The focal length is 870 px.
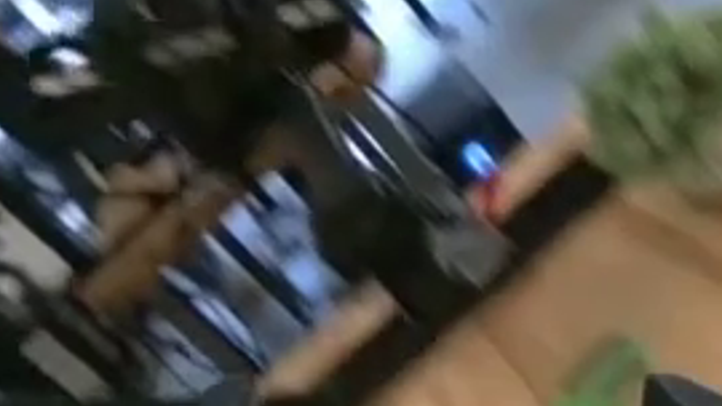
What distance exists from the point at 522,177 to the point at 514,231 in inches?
3.44

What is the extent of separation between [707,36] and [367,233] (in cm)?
29.3

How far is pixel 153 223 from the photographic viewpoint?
6.442 feet

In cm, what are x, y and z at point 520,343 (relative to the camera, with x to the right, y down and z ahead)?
(12.8, 11.3, 69.1)

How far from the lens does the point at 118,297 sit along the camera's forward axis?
1.922m

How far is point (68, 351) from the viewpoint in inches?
84.78

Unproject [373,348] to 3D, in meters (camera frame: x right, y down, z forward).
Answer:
(0.012, 0.135, 0.804)

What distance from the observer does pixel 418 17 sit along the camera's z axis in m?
4.847

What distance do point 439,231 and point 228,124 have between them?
0.283 metres

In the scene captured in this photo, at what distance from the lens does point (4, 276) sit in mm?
2196

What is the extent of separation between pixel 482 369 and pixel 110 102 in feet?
1.252

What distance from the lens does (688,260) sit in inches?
24.59

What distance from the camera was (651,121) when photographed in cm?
60.7

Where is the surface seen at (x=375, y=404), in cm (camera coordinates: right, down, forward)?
(1.4, 18.0, 76.9)

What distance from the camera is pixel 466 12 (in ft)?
14.783

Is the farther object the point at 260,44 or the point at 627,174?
the point at 627,174

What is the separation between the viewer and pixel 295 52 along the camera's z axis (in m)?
0.484

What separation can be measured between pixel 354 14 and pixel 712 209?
327 millimetres

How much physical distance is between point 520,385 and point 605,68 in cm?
24.5
